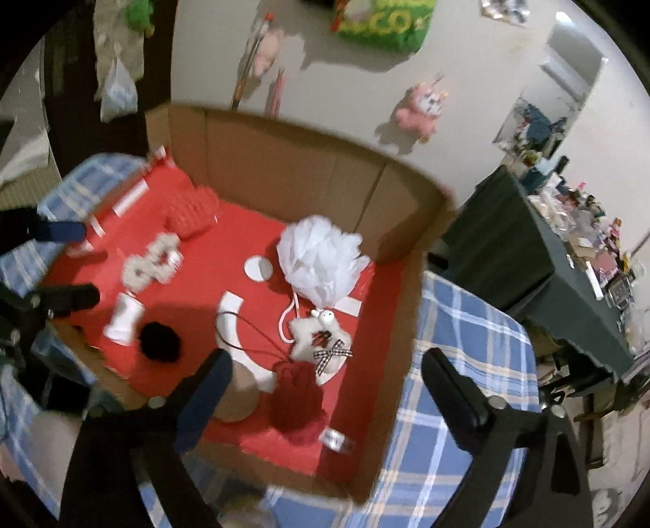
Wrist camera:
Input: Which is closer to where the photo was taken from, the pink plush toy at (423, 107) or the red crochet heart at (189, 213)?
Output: red crochet heart
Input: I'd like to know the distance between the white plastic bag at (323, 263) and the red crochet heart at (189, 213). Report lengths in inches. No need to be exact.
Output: 6
